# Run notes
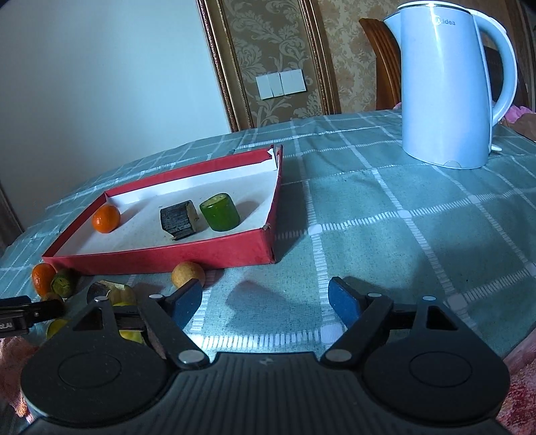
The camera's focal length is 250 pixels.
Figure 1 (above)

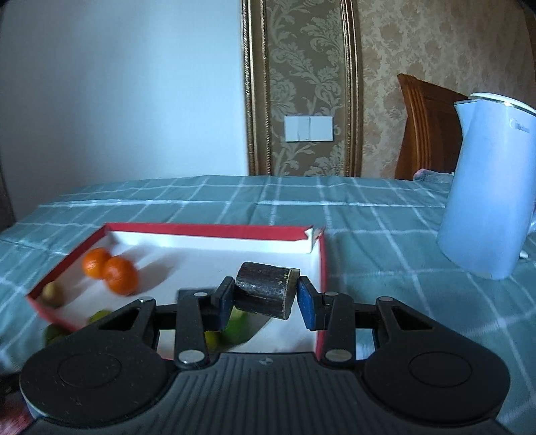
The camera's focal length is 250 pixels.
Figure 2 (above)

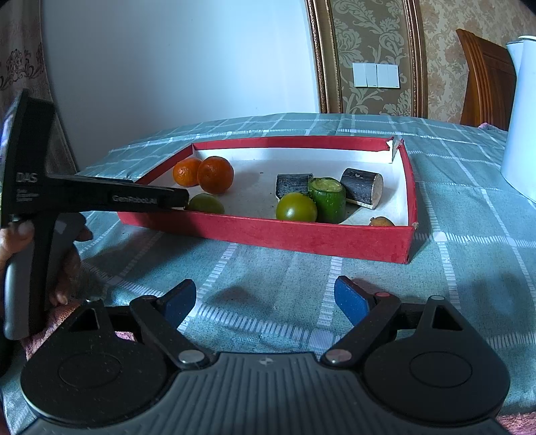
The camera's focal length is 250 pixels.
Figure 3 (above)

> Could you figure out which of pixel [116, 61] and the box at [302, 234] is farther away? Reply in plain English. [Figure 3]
Pixel [116, 61] is more distant.
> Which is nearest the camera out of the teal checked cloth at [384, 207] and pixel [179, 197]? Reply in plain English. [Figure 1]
Pretty sure it's the teal checked cloth at [384, 207].
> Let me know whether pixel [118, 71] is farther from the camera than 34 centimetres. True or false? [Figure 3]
true
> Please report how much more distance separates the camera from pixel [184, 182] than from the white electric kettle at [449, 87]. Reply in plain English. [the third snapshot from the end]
About 14.7 centimetres further away.
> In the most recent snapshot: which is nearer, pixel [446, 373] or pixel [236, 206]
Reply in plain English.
Pixel [446, 373], I think.
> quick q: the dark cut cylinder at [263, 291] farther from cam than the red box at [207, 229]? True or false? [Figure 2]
false
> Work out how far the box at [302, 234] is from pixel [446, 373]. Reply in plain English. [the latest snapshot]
I get 14.1 centimetres.
